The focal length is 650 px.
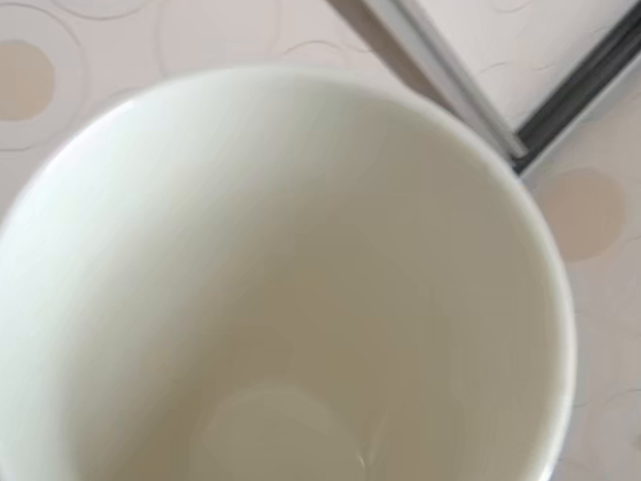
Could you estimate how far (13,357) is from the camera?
8.2 cm

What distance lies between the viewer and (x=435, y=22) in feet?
2.091

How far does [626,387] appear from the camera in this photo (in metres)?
0.715

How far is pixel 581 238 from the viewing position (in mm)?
785

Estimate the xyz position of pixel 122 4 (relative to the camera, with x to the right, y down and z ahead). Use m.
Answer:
(-0.140, -0.149, 0.466)

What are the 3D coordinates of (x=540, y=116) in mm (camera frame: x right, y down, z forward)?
(253, -128, 826)

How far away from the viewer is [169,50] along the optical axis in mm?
509

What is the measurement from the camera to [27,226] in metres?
0.085

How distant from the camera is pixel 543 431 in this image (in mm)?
79

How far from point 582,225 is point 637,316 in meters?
0.116

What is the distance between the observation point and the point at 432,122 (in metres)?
0.101

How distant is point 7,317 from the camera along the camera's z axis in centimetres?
8.2

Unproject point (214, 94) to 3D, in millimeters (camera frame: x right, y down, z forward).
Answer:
(-16, -20, 100)
